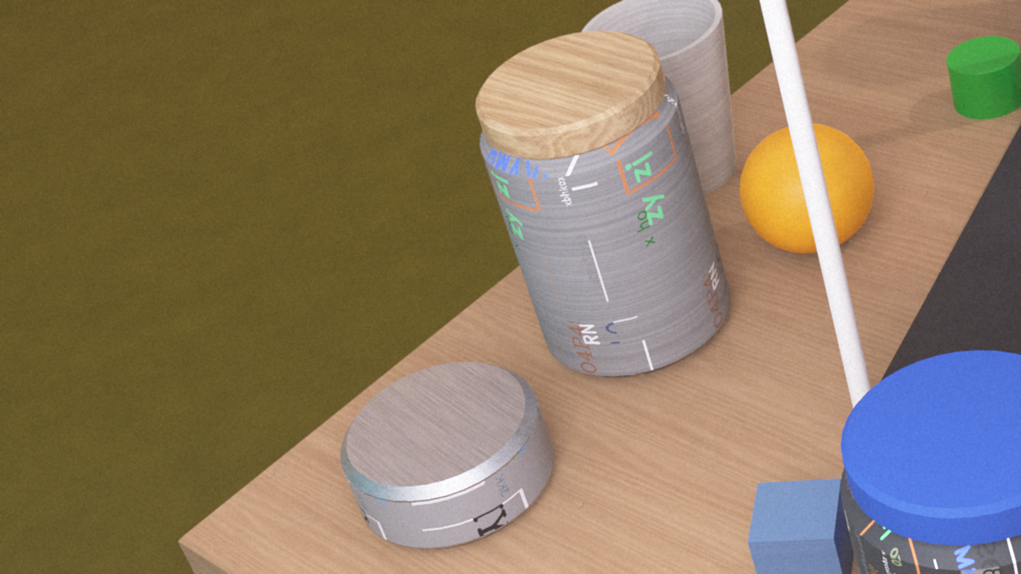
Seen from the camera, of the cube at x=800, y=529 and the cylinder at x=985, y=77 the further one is the cylinder.
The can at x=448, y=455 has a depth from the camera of 0.78 m.
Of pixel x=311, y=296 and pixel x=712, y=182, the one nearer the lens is pixel x=712, y=182.
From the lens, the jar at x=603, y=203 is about 0.79 m away.
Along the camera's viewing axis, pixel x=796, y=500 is 0.71 m out.
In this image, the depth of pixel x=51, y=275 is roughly 2.50 m.
